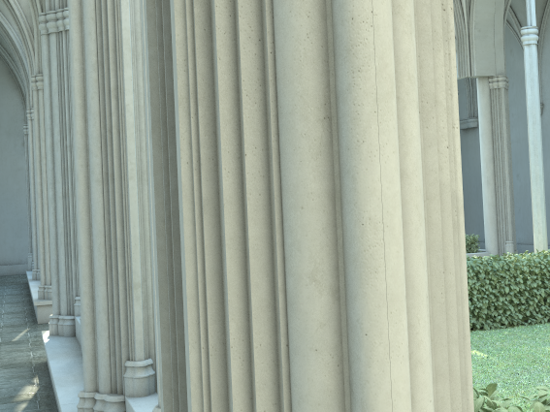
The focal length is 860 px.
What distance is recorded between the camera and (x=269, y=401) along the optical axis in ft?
6.14

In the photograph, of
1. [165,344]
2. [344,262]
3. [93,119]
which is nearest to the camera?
[344,262]

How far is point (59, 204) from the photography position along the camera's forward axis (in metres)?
9.96

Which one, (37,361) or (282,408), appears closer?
(282,408)

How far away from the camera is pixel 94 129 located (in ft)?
18.2

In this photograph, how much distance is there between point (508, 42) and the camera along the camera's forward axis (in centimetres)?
2377

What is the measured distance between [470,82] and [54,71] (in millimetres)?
17922

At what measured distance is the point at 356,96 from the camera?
1744 millimetres

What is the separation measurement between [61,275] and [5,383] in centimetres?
136

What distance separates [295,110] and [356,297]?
1.35 feet

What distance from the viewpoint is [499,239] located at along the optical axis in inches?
662

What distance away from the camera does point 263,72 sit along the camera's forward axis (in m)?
1.88

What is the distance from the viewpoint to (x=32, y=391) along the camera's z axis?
871 centimetres

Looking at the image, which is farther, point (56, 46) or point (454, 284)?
point (56, 46)

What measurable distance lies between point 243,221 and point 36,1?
13461 mm

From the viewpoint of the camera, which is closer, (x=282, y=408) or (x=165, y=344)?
(x=282, y=408)

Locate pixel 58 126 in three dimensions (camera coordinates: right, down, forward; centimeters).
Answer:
(-247, -91, 996)

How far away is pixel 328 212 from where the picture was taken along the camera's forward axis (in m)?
1.80

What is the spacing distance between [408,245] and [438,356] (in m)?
0.31

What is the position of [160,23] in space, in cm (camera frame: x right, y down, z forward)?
(-31, -49, 231)

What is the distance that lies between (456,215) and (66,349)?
7.45 metres

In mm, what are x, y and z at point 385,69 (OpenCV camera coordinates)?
(228, -282, 1754)

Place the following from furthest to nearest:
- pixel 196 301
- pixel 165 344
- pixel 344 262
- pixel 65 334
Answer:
pixel 65 334
pixel 165 344
pixel 196 301
pixel 344 262
